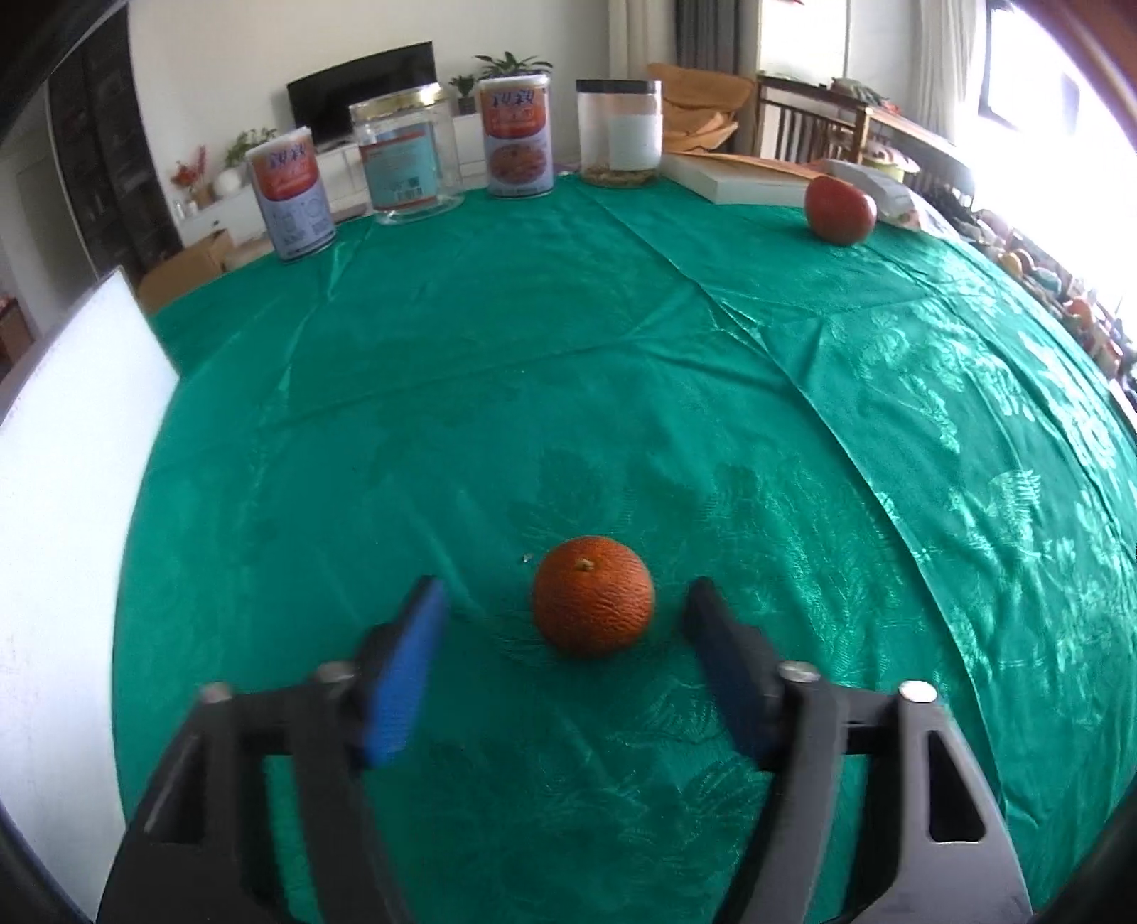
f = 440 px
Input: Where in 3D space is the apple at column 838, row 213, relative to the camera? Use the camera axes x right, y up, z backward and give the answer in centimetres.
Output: 22.9, 21.4, -26.5
